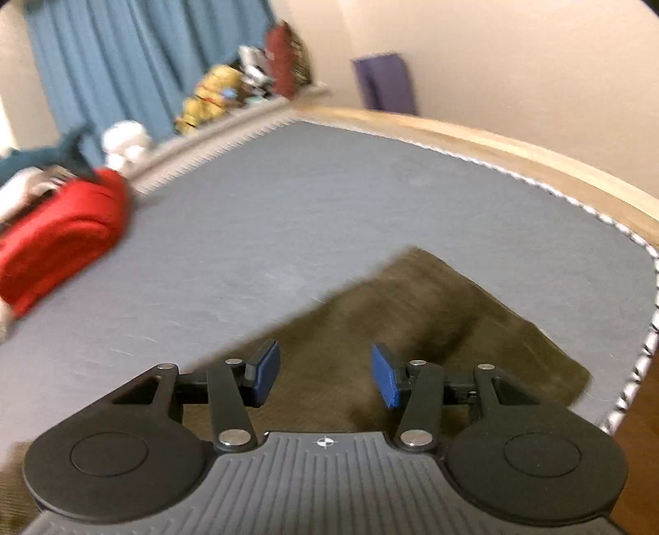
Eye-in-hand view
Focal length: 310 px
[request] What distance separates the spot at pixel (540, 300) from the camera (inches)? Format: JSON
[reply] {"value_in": 10.9}
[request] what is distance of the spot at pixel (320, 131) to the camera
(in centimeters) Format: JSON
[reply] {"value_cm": 107.9}
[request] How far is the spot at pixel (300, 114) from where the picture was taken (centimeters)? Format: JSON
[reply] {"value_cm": 135.5}
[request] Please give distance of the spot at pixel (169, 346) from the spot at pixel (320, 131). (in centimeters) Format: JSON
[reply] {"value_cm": 96.6}
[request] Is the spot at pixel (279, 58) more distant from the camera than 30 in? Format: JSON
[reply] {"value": true}
